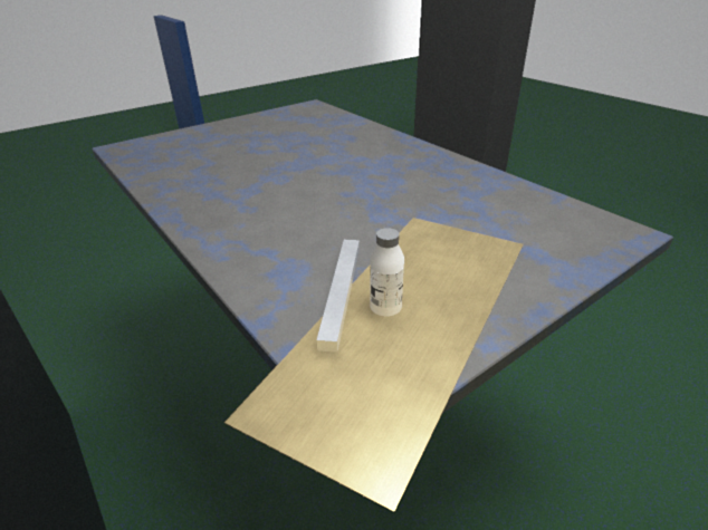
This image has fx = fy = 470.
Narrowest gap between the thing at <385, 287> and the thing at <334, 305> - 3.3cm
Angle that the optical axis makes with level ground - 35°
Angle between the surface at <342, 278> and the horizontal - 0°
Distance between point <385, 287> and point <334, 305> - 7.9cm
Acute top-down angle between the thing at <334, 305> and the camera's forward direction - 8°
